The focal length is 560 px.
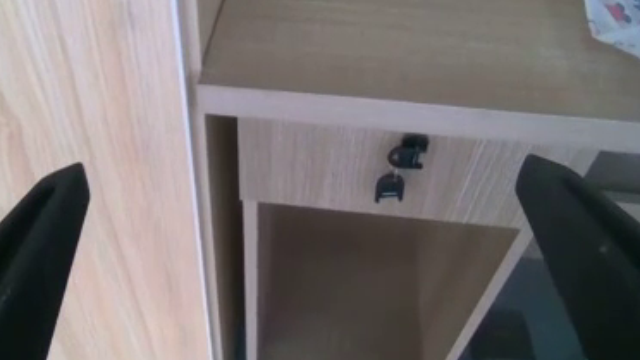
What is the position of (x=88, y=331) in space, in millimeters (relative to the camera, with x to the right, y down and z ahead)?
(-322, 212, 738)

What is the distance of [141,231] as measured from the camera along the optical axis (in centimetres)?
57.2

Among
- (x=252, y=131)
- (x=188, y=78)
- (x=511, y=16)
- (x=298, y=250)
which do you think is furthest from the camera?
(x=298, y=250)

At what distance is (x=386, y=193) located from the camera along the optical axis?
1.648 feet

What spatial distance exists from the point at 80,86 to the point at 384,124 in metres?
0.247

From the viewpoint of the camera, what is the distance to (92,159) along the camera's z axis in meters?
0.495

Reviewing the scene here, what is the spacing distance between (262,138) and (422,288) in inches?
23.24

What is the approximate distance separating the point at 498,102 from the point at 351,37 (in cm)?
13.3

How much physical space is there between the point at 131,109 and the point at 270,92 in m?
0.119

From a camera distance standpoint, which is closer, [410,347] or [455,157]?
[455,157]

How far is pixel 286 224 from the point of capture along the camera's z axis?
3.572ft

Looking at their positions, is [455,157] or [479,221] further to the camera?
[479,221]

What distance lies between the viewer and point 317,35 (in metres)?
0.494

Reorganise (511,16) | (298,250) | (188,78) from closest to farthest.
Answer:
1. (188,78)
2. (511,16)
3. (298,250)

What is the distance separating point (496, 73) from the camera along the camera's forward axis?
18.86 inches

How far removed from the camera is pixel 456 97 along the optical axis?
1.482 feet

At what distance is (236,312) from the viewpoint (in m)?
0.833

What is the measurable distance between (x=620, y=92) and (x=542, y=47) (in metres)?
0.072

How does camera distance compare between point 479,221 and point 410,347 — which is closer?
point 479,221

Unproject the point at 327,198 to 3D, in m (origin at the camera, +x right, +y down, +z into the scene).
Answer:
(0.006, 0.020, 0.540)

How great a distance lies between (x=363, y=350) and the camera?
0.946 metres

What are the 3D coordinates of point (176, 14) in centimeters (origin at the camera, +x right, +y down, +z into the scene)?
(-10.2, -11.7, 39.2)

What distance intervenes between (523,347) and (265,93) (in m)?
0.886
